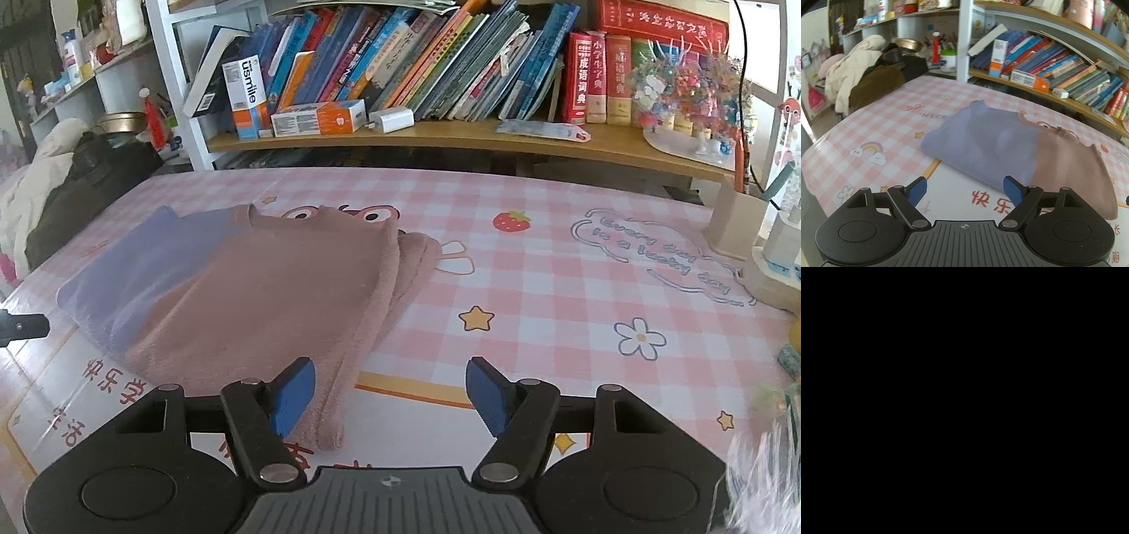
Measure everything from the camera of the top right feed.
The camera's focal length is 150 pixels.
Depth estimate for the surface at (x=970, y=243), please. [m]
0.049
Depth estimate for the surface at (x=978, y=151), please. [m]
0.286
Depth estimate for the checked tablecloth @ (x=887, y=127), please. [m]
0.332
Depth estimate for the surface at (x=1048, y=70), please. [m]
0.470
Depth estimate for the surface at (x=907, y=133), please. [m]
0.322
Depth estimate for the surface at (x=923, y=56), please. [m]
0.658
